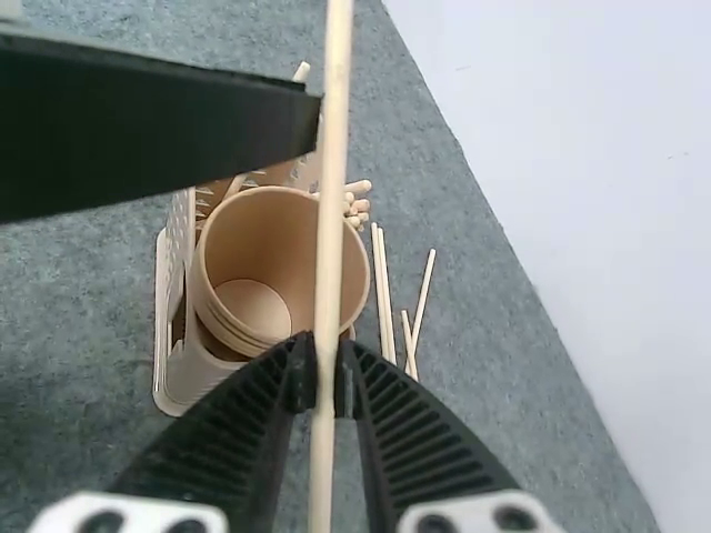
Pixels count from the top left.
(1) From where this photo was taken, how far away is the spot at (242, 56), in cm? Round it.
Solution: roughly 52 centimeters
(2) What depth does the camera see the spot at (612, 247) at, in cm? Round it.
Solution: roughly 53 centimeters
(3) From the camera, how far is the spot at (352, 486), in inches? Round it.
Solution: roughly 15 inches
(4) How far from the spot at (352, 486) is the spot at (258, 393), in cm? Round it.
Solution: roughly 31 centimeters
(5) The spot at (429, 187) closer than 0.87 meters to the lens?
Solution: yes
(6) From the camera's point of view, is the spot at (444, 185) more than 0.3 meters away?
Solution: yes
